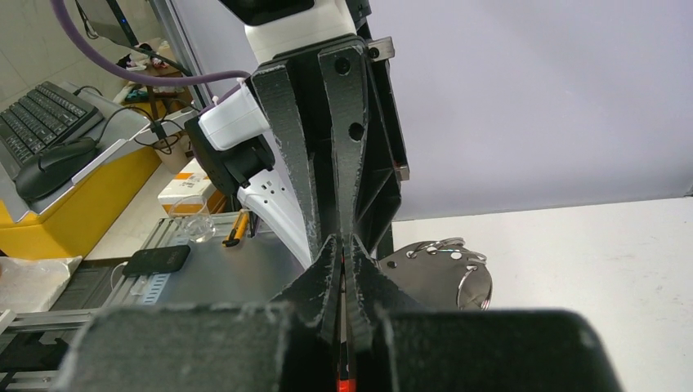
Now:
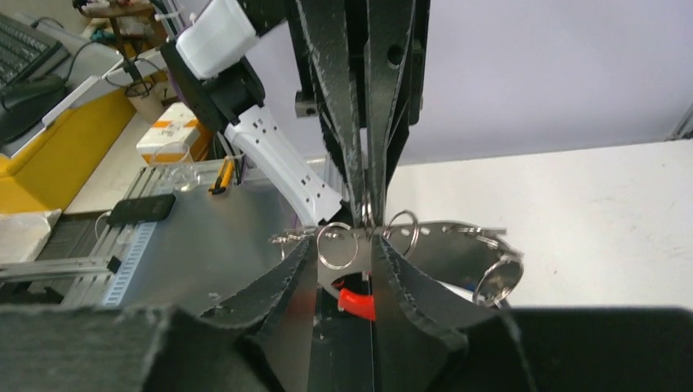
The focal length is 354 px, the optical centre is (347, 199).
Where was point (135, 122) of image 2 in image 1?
[159, 172]
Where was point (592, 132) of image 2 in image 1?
[607, 187]
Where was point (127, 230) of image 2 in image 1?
[141, 281]
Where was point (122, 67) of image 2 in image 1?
[149, 128]
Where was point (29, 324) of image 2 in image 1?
on the gripper
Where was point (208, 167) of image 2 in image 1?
[224, 219]
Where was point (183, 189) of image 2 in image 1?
[198, 240]
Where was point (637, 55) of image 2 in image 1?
[644, 113]
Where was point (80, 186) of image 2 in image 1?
[102, 234]
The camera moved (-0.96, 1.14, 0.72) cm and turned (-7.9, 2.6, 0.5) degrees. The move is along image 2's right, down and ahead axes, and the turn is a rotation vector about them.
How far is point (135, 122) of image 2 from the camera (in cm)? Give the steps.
Match in image 1: (159, 172)
Lens distortion: small
Without the rotation = (159, 172) rotated by (7.9, -2.6, -0.5) degrees = (133, 122)
Shift in x = 133 − 135 = -2 px, too small to triangulate
Depth ≈ 260.1 cm
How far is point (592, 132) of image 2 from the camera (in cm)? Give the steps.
Match in image 1: (607, 187)
Lens distortion: small
Without the rotation = (607, 187) rotated by (7.9, -2.6, -0.5) degrees = (586, 137)
Shift in x = 586 − 592 = -6 px, too small to triangulate
Depth ≈ 79.2 cm
